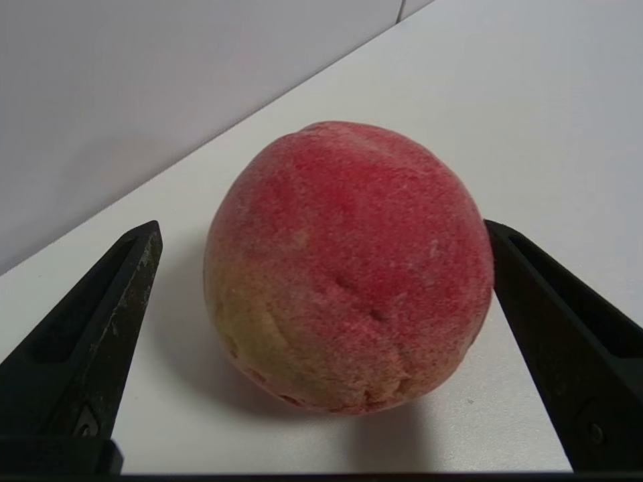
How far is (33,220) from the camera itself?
14.4 cm

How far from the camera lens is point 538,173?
213 mm

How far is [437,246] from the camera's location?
0.298ft

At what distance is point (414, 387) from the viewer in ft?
0.309

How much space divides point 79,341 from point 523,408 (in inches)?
5.45

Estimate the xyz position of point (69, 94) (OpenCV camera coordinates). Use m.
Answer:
(-0.078, -0.045, 0.126)

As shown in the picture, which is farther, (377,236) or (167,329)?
(167,329)

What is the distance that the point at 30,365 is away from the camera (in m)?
0.069

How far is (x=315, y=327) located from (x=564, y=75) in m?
0.249

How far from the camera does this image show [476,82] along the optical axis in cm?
24.6

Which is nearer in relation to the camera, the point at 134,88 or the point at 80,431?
the point at 80,431

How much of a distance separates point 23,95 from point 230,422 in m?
0.114

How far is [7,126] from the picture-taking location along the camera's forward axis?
0.117 meters

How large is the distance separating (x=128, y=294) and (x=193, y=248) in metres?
0.069

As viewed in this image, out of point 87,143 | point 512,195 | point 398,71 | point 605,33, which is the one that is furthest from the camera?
point 605,33

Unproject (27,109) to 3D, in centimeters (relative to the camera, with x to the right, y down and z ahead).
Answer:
(-8.6, -3.9, 11.9)

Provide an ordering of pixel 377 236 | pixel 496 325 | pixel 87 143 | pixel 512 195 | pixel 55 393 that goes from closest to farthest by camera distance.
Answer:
pixel 55 393 < pixel 377 236 < pixel 87 143 < pixel 496 325 < pixel 512 195

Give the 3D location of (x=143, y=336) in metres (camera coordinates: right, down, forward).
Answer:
(-0.060, 0.032, 0.141)

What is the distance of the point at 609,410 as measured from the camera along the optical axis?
7.8 centimetres

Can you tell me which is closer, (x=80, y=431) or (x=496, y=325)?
(x=80, y=431)

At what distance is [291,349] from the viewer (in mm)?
90

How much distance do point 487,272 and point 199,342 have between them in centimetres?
9.4

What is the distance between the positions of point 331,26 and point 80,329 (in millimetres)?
192
